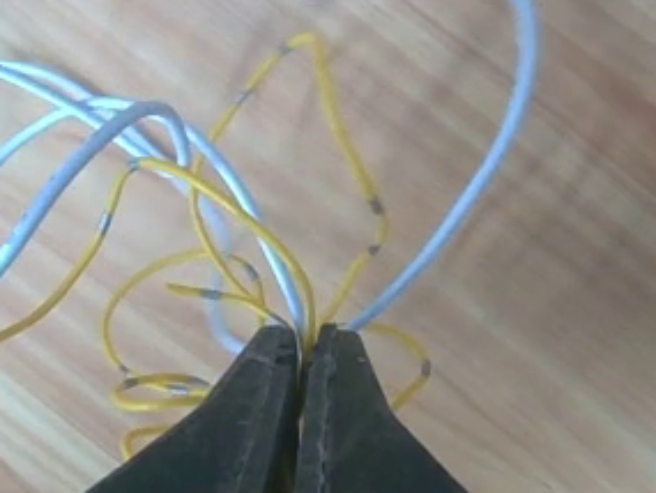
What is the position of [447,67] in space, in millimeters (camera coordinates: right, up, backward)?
(20, 30, -165)

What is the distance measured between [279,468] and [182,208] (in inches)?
4.39

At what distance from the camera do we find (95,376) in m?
0.239

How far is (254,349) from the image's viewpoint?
0.137m

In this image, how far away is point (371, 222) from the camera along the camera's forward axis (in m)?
0.185

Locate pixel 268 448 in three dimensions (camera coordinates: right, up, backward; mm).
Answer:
(-6, -20, -98)

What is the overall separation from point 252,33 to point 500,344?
0.073m

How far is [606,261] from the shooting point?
0.549 feet

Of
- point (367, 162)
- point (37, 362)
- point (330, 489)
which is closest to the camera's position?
point (330, 489)

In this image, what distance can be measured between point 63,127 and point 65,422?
0.083m

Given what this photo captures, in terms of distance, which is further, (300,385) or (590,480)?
(590,480)

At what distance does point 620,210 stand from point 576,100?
2.0 cm

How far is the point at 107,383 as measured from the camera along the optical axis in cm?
23.9

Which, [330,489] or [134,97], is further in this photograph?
[134,97]

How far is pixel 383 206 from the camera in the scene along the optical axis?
0.597ft

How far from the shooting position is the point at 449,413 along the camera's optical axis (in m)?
0.197

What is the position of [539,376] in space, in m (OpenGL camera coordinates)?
(0.039, -0.024, -0.183)

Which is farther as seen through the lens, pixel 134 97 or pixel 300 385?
pixel 134 97

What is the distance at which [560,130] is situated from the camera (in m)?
0.161

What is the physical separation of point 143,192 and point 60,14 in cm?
3.9

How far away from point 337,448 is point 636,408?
0.097m

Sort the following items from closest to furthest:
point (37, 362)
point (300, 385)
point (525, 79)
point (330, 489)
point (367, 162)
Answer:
point (330, 489)
point (300, 385)
point (525, 79)
point (367, 162)
point (37, 362)

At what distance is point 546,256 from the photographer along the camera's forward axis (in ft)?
0.564
